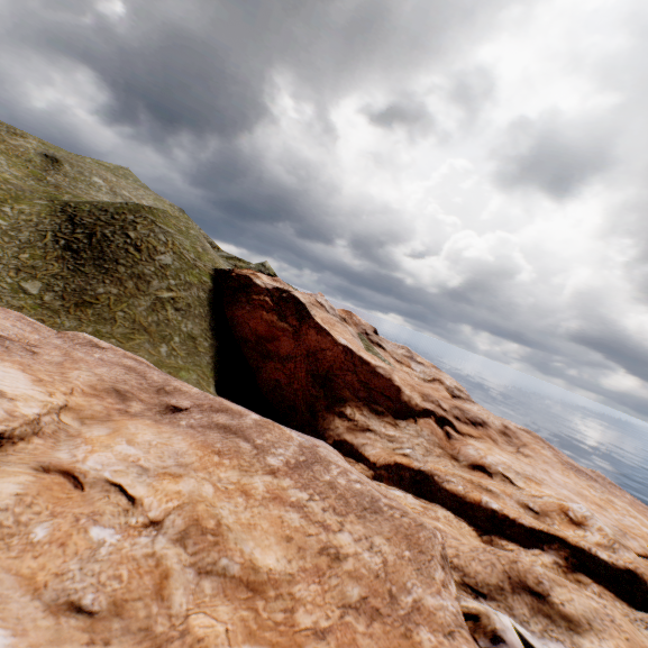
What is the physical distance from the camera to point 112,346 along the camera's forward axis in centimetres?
2248

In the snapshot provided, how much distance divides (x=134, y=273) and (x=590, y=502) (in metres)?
43.8

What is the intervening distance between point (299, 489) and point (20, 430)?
1124cm

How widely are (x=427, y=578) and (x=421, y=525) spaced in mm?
2467

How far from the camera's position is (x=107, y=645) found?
8919mm

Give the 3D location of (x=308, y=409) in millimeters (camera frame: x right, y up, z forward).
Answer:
(-1320, -7086, 30055)

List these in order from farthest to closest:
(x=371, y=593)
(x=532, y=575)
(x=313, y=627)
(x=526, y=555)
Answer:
(x=526, y=555), (x=532, y=575), (x=371, y=593), (x=313, y=627)

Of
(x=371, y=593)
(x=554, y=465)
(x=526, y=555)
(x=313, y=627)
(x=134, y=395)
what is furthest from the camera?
(x=554, y=465)

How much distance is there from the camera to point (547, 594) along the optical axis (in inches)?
594

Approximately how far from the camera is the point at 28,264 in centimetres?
2651

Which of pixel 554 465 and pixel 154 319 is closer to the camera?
pixel 154 319

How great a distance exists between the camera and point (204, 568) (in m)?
11.7

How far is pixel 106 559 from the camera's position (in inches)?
427

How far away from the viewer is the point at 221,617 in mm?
10348

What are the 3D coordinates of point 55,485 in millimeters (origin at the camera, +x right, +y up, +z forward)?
(-9259, -5571, 12423)

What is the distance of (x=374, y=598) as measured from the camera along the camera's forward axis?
12185 mm

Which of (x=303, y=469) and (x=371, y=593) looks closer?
(x=371, y=593)

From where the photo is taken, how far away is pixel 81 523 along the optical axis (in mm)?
11623

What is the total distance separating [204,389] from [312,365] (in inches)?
376

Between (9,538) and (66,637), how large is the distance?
3.71m

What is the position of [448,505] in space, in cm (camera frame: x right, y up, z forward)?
(836, -1221, 2453)

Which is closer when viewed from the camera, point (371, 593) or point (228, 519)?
point (371, 593)

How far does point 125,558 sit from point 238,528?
3699 millimetres
